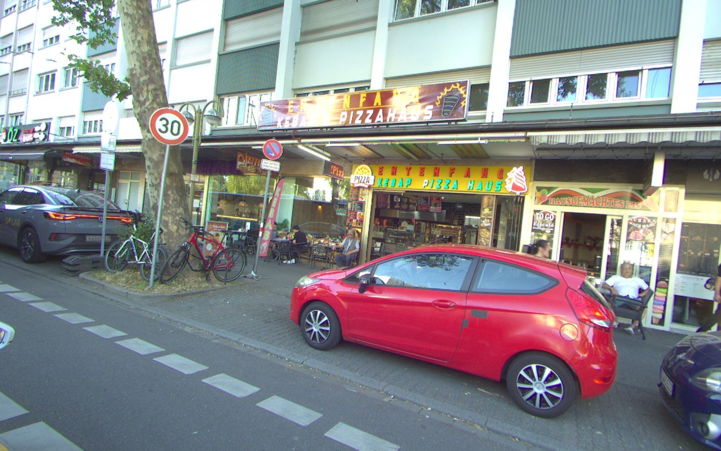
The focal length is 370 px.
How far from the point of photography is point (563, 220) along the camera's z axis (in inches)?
336

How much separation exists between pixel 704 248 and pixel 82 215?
13.0 meters

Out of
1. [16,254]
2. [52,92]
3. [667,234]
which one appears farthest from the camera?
[52,92]

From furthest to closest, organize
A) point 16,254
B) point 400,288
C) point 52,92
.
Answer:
point 52,92 → point 16,254 → point 400,288

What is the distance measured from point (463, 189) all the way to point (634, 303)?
170 inches

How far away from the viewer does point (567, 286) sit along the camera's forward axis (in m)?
3.52

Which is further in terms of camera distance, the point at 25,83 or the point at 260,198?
the point at 25,83

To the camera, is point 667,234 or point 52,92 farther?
point 52,92

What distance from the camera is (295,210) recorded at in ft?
42.9

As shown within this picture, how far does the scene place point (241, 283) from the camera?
7591mm

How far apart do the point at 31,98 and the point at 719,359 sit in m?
32.7

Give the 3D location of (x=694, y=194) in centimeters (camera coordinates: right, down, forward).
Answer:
(708, -84, 790)

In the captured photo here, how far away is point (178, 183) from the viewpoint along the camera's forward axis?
6.61m

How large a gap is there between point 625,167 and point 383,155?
18.7ft

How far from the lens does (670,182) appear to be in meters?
7.53

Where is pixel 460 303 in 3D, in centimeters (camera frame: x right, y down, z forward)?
(101, 67, 380)

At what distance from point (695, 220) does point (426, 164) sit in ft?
19.8

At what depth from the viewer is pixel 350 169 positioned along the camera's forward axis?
11371 mm

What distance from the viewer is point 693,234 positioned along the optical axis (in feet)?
25.8

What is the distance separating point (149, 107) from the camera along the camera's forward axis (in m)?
6.27

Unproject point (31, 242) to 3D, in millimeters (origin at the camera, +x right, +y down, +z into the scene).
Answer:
(-6826, 146, 7656)

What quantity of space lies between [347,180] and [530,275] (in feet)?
31.8

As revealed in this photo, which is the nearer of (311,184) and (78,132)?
(311,184)
